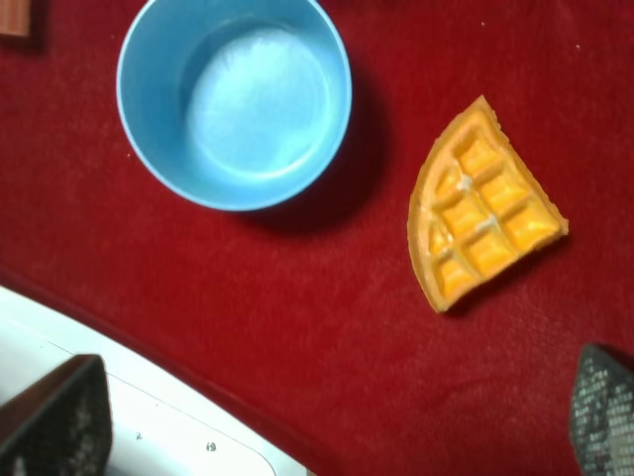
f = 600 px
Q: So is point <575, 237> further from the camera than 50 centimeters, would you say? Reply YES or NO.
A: NO.
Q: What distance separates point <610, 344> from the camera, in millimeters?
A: 353 millimeters.
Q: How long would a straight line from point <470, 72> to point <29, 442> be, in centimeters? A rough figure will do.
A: 30 centimeters.
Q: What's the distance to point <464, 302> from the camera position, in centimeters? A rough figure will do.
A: 36 centimeters.
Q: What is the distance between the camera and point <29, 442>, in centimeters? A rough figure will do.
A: 8 centimeters.
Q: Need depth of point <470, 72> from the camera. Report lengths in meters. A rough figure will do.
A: 0.33 meters.
